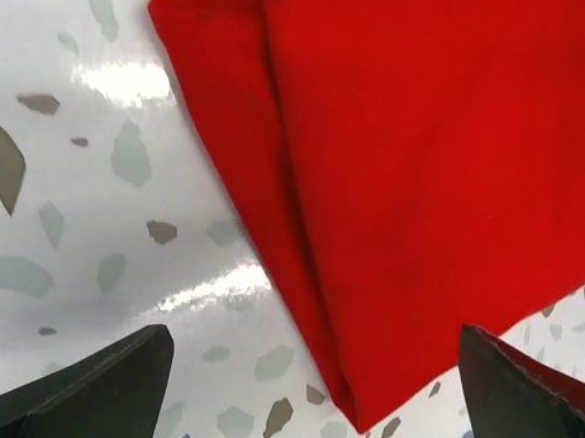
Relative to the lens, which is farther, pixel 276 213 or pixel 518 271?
pixel 518 271

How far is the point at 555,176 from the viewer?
24.5 centimetres

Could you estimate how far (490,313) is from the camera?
0.241m

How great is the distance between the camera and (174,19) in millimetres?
168

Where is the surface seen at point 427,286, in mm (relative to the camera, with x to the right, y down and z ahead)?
(62, 31, 222)

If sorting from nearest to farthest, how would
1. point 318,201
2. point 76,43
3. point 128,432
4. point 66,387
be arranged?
1. point 66,387
2. point 128,432
3. point 76,43
4. point 318,201

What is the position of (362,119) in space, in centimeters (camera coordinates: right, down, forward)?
(2.8, -3.8, 19.3)

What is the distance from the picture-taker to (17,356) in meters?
0.175

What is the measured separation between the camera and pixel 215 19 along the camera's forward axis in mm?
173

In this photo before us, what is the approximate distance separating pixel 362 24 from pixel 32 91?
0.114 meters

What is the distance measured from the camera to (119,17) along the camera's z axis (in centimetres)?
17.1

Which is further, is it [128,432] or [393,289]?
[393,289]

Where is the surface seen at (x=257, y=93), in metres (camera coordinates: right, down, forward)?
(-0.012, -0.045, 0.183)

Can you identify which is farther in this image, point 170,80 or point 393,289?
point 393,289

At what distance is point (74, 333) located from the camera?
18.1 cm

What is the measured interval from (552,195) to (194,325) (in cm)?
18.9

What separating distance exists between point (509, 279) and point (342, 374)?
0.101 m

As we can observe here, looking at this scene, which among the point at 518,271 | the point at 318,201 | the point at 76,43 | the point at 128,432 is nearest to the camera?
the point at 128,432

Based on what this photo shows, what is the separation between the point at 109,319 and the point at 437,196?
14.3cm

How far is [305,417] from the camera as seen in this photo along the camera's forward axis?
0.745 feet

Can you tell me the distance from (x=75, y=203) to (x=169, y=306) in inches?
1.98

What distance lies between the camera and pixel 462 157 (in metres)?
0.219

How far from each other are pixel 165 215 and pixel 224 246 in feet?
0.084
